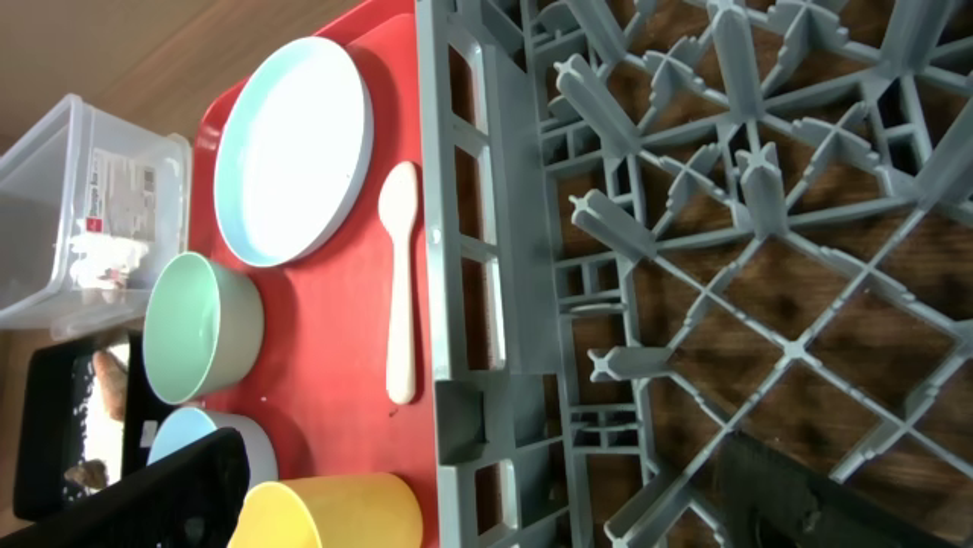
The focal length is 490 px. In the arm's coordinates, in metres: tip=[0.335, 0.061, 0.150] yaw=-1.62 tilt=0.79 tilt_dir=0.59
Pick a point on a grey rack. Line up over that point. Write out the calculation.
Grey rack: at (566, 37)
Where the gripper would land: (659, 401)
Error right in the picture ≈ -0.034 m
Error up in the picture ≈ 0.190 m
Picture right, in the arm's axes = (cos(yaw), sin(yaw)) = (cos(-1.62), sin(-1.62)) = (-0.049, -0.999)
Picture up, in the arm's axes = (-sin(yaw), cos(yaw)) = (0.999, -0.049)
Move = error right × picture right + error up × picture up = -0.034 × (-0.049, -0.999) + 0.190 × (0.999, -0.049) = (0.191, 0.025) m
Goal = tip + move = (0.335, 0.061) + (0.191, 0.025) = (0.526, 0.086) m
Distance to move = √(0.191² + 0.025²) = 0.193 m
Lined up before moving (within 0.02 m)? 0.193 ≥ 0.02, so no
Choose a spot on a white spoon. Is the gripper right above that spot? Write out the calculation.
White spoon: at (400, 191)
Where the gripper would land: (659, 401)
Error right in the picture ≈ -0.158 m
Error up in the picture ≈ 0.128 m
Picture right, in the arm's axes = (cos(yaw), sin(yaw)) = (cos(-1.62), sin(-1.62)) = (-0.049, -0.999)
Picture up, in the arm's axes = (-sin(yaw), cos(yaw)) = (0.999, -0.049)
Move = error right × picture right + error up × picture up = -0.158 × (-0.049, -0.999) + 0.128 × (0.999, -0.049) = (0.136, 0.152) m
Goal = tip + move = (0.335, 0.061) + (0.136, 0.152) = (0.471, 0.213) m
Distance to move = √(0.136² + 0.152²) = 0.204 m
Lined up (within 0.02 m)? 0.204 ≥ 0.02, so no
